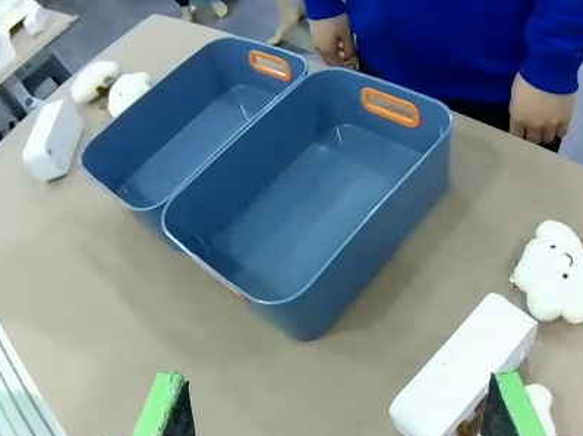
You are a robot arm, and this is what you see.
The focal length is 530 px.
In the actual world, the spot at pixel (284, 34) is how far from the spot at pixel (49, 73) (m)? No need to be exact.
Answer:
around 1.17 meters
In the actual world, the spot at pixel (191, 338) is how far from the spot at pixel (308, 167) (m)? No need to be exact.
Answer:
around 0.25 meters
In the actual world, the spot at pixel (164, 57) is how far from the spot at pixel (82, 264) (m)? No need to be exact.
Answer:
around 0.44 meters
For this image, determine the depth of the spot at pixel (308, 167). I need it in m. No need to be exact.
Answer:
around 0.64 meters
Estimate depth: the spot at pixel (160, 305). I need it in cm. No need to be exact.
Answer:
around 59 centimeters
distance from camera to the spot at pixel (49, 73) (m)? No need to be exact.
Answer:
around 2.38 meters
